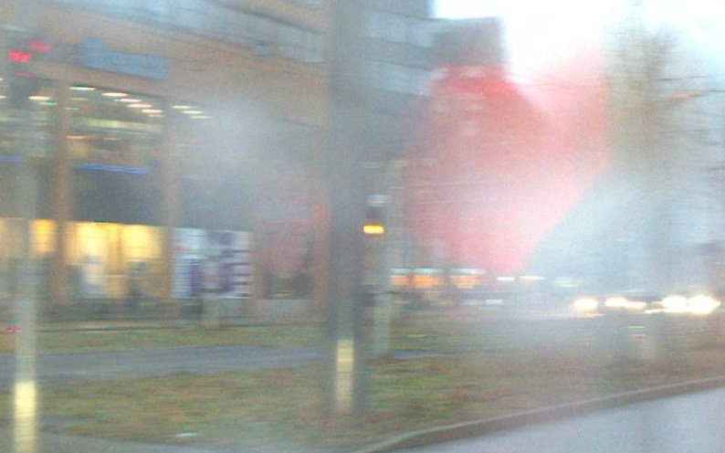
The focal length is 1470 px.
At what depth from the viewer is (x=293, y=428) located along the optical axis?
44.6 feet

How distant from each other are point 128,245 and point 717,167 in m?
40.7

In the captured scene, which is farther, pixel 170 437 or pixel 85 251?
pixel 85 251

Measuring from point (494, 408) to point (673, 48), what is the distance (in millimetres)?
9625

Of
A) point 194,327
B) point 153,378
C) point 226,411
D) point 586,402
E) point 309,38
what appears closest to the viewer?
point 226,411

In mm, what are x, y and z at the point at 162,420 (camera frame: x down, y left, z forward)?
(1889, 2042, 14914)

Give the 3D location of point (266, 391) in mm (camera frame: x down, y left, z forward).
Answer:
(2110, 1288, 19730)

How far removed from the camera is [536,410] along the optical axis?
1621 cm

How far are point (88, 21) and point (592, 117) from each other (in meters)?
47.7

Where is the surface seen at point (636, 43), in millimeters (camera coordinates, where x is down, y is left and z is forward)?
(-2708, -4243, 23770)

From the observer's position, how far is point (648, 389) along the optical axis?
1957 centimetres

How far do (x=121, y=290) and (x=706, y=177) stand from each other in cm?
4074

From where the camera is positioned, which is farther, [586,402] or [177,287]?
[177,287]

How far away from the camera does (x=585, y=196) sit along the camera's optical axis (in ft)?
257

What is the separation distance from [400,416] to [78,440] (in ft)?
11.8

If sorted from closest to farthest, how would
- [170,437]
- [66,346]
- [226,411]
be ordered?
[170,437] → [226,411] → [66,346]

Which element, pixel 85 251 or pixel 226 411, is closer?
pixel 226 411

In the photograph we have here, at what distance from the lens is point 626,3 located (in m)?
24.0

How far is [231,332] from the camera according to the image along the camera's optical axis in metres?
41.2

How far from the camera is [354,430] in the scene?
14.1 meters

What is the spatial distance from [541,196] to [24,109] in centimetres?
6962

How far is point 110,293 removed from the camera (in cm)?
6952

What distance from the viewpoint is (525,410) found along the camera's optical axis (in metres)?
16.2
